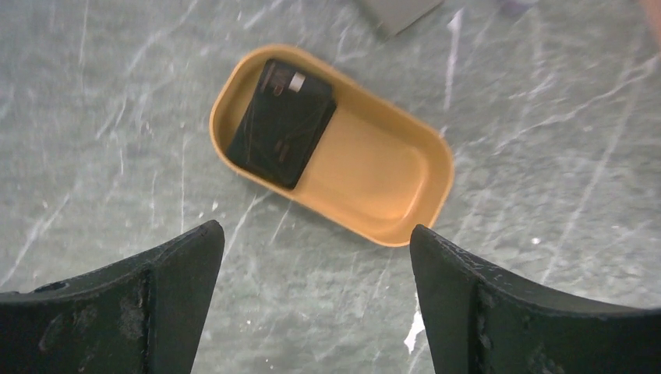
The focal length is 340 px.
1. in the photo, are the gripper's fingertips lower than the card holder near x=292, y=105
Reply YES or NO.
YES
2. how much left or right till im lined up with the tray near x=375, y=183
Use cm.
4.6 cm right
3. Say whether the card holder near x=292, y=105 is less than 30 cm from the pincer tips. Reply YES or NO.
YES
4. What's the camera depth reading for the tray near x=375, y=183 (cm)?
Around 30.1 cm
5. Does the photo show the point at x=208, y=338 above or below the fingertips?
Below
